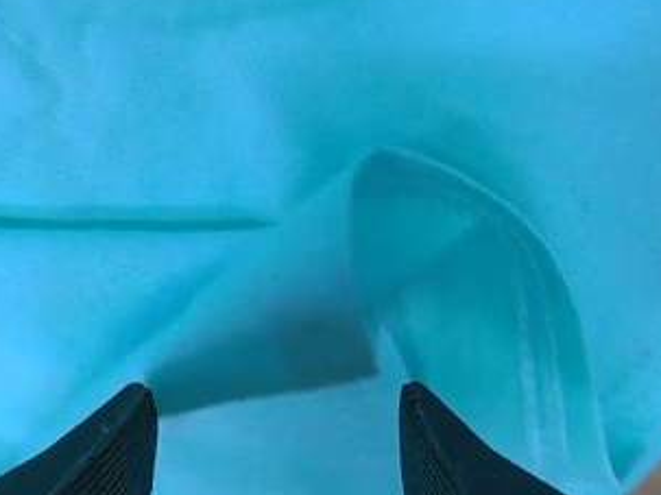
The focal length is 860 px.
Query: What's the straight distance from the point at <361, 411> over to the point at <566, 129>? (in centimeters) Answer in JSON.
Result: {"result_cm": 7.3}
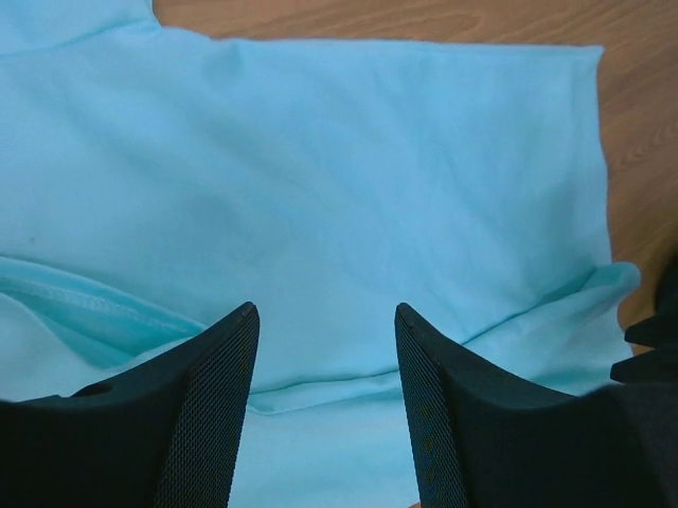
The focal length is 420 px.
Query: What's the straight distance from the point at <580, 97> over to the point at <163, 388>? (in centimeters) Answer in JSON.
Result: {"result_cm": 41.0}
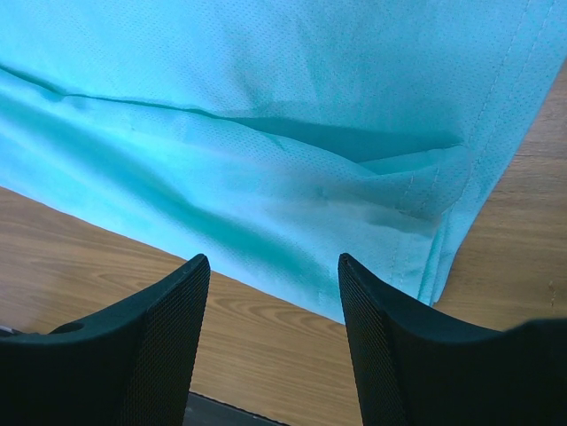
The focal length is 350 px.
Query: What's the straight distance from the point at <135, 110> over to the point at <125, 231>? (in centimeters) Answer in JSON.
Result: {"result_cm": 9.0}
